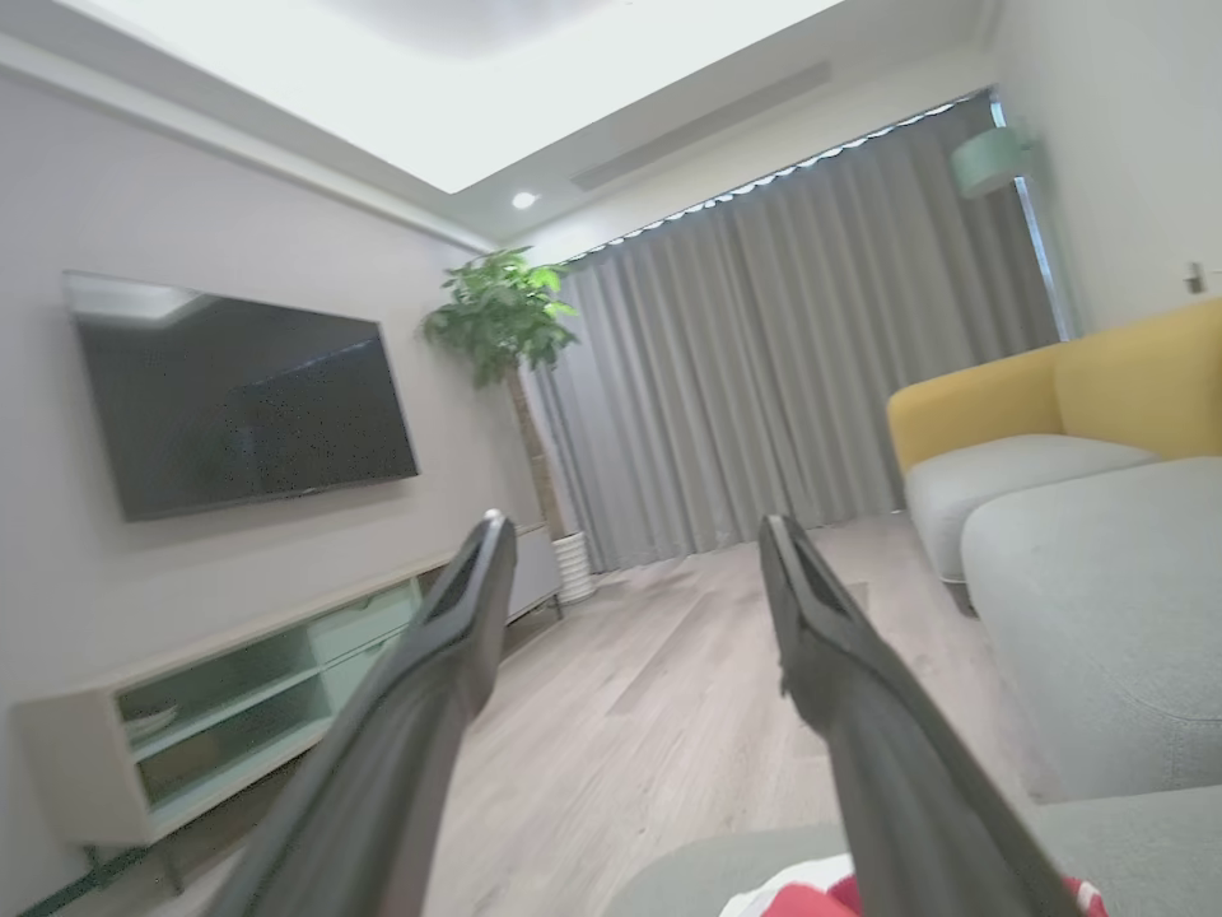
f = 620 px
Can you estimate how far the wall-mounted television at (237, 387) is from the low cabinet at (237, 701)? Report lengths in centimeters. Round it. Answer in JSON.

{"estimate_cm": 104}

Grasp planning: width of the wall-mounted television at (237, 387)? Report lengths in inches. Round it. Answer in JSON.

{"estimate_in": 29}

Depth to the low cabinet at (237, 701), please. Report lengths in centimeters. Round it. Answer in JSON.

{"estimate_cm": 166}

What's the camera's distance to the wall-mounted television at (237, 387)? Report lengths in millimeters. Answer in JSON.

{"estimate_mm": 2071}

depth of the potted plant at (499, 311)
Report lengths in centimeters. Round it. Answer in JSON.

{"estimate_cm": 318}

